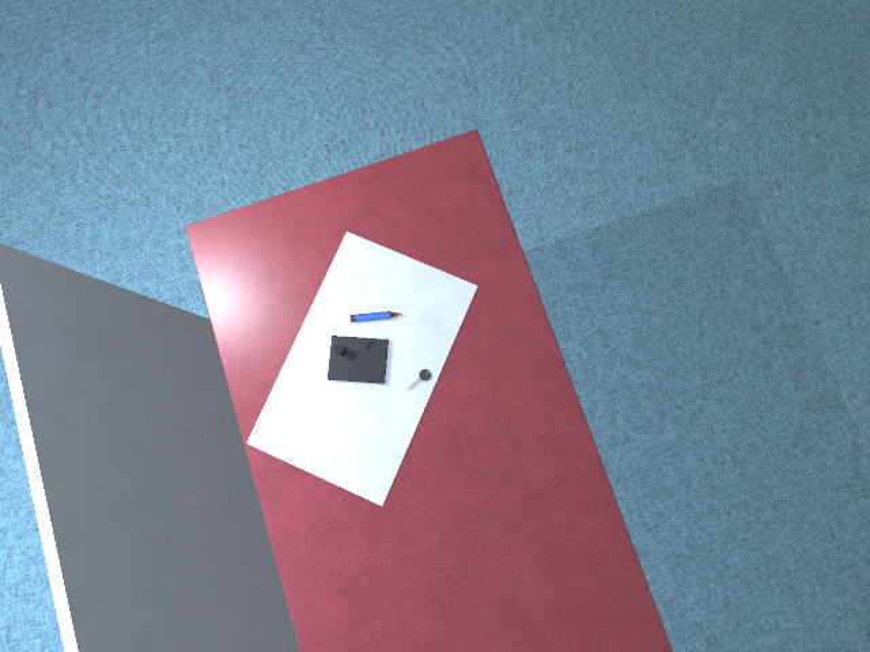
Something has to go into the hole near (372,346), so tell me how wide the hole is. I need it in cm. approximately 2.1cm
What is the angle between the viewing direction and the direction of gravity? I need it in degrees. approximately 9 degrees
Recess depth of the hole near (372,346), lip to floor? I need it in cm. approximately 0.5cm
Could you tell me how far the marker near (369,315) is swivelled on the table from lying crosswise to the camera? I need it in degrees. approximately 5 degrees
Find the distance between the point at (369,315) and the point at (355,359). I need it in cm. approximately 8.4cm
